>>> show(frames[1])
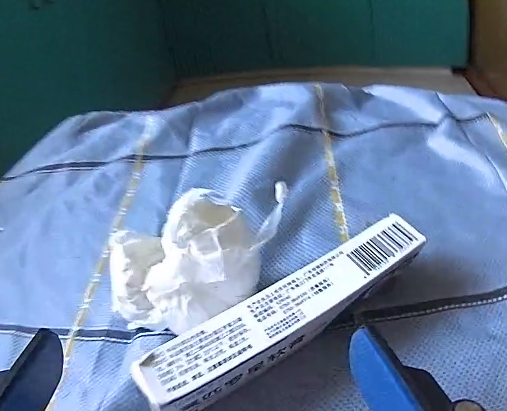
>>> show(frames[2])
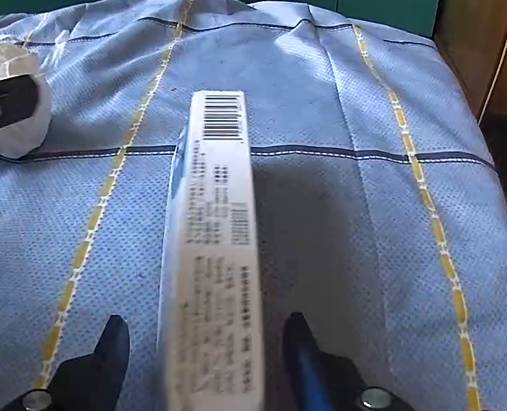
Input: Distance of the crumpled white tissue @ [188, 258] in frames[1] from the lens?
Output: Around 6.5in.
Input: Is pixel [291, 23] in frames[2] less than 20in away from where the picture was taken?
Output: yes
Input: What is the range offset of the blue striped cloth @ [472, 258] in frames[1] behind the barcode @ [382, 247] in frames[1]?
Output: Depth difference is 1.2in.
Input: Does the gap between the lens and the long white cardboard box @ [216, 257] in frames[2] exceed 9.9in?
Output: no
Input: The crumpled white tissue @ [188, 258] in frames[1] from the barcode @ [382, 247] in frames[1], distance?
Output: Estimated: 3.3in.
